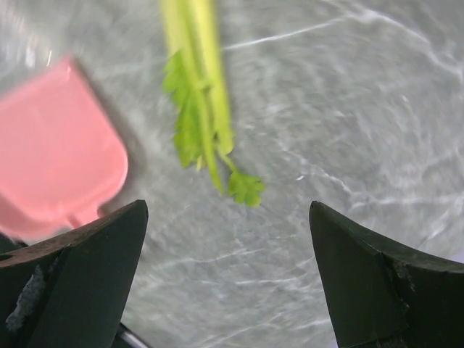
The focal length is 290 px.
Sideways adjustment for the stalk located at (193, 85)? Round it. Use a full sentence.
Measured sideways from the fingers, the position of the stalk located at (193, 85) is 3 cm to the left.
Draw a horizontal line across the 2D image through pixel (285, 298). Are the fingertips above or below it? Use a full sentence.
In the 2D image, the fingertips are above pixel (285, 298).
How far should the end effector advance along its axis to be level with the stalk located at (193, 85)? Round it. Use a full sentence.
The stalk located at (193, 85) lies ahead of the gripper tips, along the gripper axis, by 14 cm.
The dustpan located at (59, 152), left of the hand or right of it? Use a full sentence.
Relative to the gripper, the dustpan located at (59, 152) is on the left.
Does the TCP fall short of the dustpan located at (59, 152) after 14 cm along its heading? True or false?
False
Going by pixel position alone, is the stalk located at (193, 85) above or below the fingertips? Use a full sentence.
In the frame, the stalk located at (193, 85) is above the fingertips.
